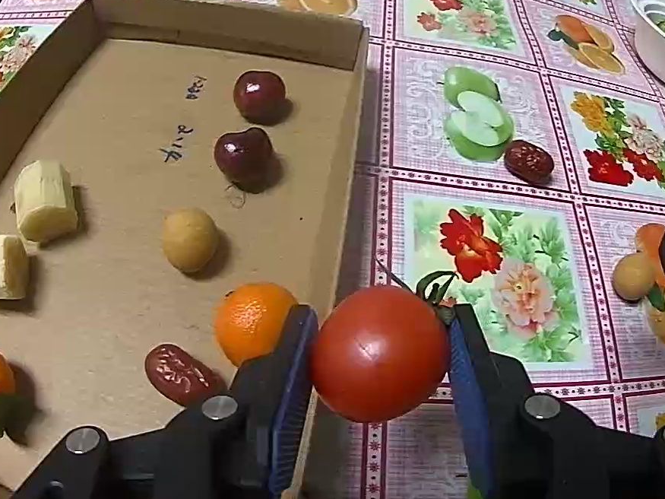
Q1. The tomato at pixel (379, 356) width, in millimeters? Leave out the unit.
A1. 30

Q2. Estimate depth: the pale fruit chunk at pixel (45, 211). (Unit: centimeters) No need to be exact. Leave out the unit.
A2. 18

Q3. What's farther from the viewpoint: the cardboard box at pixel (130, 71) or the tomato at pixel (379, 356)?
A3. cardboard box

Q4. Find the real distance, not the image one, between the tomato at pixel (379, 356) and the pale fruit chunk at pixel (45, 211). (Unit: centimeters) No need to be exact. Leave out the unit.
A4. 17

